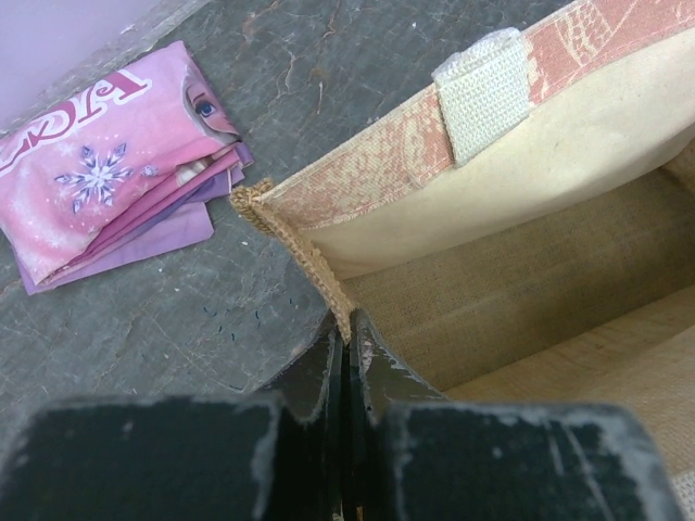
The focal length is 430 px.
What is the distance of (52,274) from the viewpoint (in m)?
0.360

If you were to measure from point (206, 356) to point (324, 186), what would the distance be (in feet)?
0.917

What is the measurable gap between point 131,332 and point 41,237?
0.109 metres

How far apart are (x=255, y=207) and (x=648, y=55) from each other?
0.173m

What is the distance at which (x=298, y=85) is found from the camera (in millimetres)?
408

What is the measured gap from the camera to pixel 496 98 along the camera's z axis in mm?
148

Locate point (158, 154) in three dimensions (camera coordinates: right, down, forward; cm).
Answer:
(-16.6, -8.9, 35.6)

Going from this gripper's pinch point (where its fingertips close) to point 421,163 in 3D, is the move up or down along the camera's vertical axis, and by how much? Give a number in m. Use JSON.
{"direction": "up", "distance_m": 0.052}

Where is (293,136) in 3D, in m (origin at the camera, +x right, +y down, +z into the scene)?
(-0.057, -0.116, 0.399)

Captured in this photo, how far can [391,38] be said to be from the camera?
413mm

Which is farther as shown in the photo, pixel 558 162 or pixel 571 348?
pixel 571 348

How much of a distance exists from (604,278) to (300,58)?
13.67 inches

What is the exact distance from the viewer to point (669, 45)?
0.175 meters

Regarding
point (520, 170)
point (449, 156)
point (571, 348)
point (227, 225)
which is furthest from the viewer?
point (227, 225)

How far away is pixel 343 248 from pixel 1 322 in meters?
0.378

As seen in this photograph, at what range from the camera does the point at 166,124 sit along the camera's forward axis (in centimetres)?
36.2

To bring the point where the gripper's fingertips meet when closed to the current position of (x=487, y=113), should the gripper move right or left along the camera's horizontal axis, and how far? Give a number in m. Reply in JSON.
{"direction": "right", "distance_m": 0.049}

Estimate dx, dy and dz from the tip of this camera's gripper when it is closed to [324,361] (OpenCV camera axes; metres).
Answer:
(-0.004, 0.004, -0.053)

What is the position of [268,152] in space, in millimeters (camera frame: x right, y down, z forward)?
(-80, -101, 397)

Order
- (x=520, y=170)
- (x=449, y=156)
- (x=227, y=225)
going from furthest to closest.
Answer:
(x=227, y=225), (x=520, y=170), (x=449, y=156)

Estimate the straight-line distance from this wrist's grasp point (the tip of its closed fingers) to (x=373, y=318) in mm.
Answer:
215

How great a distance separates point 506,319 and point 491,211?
0.193 meters

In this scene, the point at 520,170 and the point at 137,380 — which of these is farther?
the point at 137,380

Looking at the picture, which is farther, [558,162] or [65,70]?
[65,70]

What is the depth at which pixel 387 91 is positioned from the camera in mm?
403

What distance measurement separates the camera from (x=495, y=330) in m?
0.358

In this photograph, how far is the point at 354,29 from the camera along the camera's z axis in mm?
416
